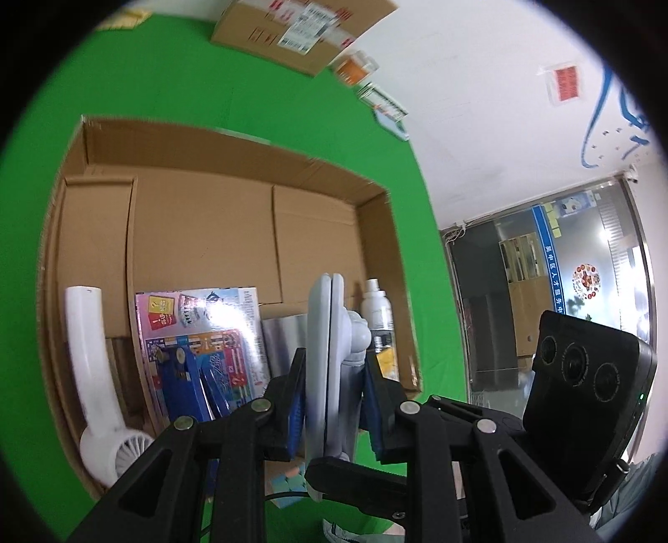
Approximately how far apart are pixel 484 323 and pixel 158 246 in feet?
8.052

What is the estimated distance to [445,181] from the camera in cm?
128.8

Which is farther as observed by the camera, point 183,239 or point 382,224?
point 382,224

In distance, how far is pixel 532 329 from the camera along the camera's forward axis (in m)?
1.706

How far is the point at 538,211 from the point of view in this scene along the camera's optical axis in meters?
1.585

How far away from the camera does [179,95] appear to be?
0.231m

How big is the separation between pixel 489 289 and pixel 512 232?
555 millimetres

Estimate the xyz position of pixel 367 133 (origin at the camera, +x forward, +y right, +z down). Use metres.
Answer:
(0.521, 0.077, -0.362)

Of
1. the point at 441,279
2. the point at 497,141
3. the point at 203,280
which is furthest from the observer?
the point at 497,141

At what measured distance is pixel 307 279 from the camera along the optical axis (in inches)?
12.26

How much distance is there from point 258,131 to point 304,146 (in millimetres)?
86

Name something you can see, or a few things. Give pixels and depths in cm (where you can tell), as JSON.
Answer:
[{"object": "green cloth", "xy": [125, 75]}, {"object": "white fan", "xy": [90, 376]}, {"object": "carded pack", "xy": [201, 334], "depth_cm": 18.8}, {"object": "cardboard box", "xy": [234, 138], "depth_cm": 20.9}]

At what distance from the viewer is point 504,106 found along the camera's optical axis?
64.1 centimetres

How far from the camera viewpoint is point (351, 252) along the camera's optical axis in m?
0.377

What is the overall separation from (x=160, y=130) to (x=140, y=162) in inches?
1.94

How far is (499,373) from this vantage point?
1.956m

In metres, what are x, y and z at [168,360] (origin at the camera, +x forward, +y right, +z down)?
(0.163, -0.127, 0.055)

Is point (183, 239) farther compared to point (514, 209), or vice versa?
point (514, 209)
